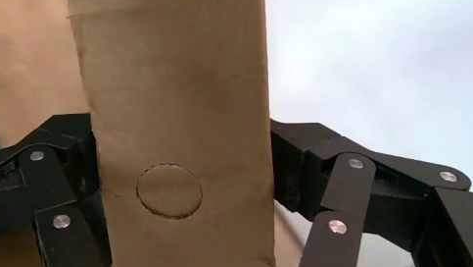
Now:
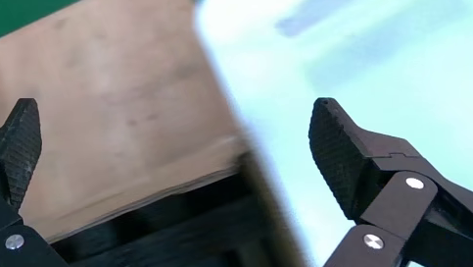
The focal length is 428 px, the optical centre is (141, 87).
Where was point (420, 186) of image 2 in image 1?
on the gripper
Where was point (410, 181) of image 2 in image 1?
on the gripper
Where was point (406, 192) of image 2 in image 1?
on the gripper
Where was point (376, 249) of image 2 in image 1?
on the gripper
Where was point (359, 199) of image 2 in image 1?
on the gripper
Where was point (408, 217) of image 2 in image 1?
on the gripper
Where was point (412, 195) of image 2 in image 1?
on the gripper
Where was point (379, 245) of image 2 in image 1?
on the gripper
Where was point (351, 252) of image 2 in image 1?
on the gripper
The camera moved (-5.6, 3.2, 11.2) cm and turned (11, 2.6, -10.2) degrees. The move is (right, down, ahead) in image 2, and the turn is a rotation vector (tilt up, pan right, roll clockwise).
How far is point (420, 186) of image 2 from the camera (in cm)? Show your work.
Match in image 1: it moves with the camera, so can't triangulate
Estimated depth ≈ 10.3 cm
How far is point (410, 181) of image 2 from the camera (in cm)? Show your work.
Match in image 1: it moves with the camera, so can't triangulate
Estimated depth ≈ 10.5 cm
